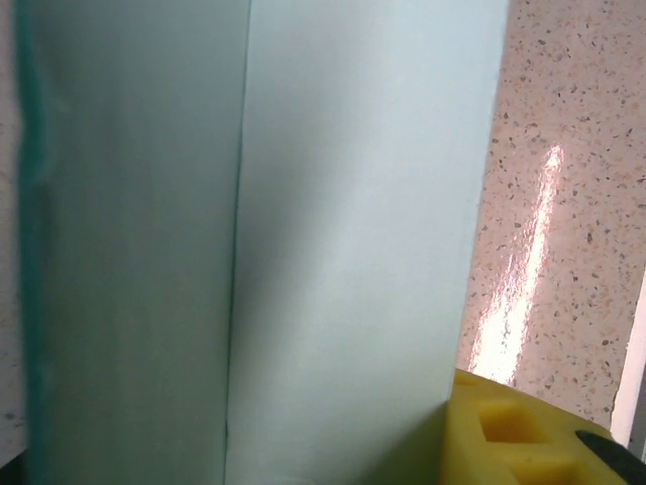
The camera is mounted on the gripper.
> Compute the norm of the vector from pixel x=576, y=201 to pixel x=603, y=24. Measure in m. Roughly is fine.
The real-world distance between pixel x=576, y=201 and pixel x=603, y=24 is approximately 0.10 meters.
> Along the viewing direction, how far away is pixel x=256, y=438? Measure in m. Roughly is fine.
Looking through the camera, pixel x=256, y=438 is about 0.06 meters away.
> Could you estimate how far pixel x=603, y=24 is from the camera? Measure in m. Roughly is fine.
The camera depth at pixel x=603, y=24 is 0.21 meters.
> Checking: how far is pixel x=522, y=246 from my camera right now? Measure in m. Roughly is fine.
Seen from the camera, pixel x=522, y=246 lies at a depth of 0.20 meters.
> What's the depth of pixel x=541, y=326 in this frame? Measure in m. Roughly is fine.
The camera depth at pixel x=541, y=326 is 0.20 meters.
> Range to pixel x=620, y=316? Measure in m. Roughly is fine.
The depth of pixel x=620, y=316 is 0.20 meters.
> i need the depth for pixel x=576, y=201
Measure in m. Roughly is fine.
Pixel x=576, y=201 has a depth from the camera of 0.20 meters.
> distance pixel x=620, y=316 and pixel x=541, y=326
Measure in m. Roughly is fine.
The direct distance between pixel x=620, y=316 and pixel x=541, y=326 works out to 0.04 meters.
